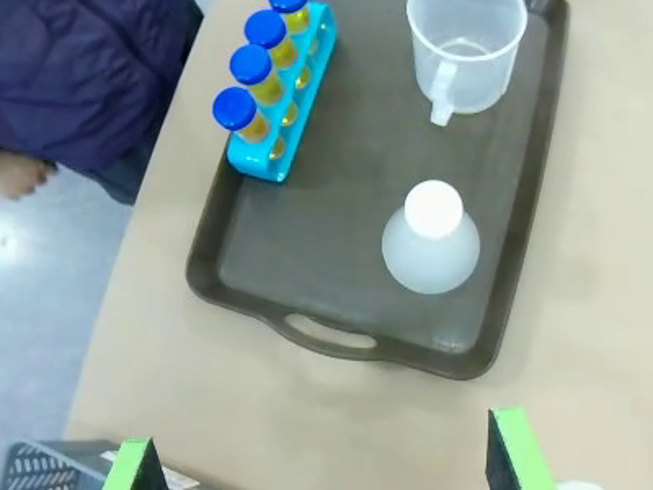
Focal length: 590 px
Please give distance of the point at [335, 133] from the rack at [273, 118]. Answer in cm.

7.2 cm

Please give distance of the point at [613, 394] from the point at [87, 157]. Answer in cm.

64.3 cm

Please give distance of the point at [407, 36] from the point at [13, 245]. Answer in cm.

152.4 cm

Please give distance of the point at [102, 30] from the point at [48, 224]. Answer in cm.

125.2 cm

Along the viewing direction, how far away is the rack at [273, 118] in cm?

51.3 cm

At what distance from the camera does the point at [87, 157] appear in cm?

69.5 cm

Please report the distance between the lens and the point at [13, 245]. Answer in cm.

165.8 cm

